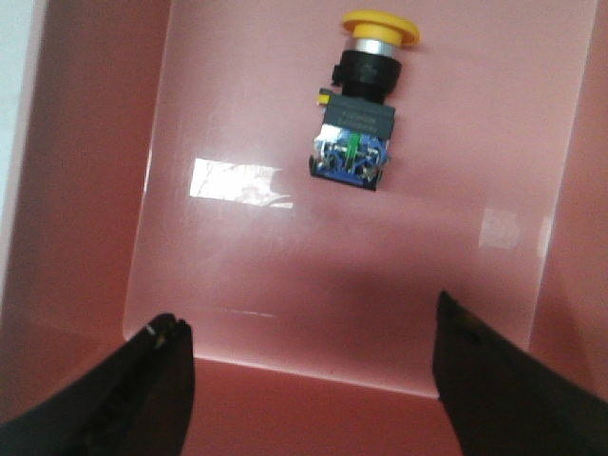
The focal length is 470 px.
1. Find a button. Give the pixel, then the depth in cm. Write null for anything that's not in the picture.
(362, 104), 21.8cm
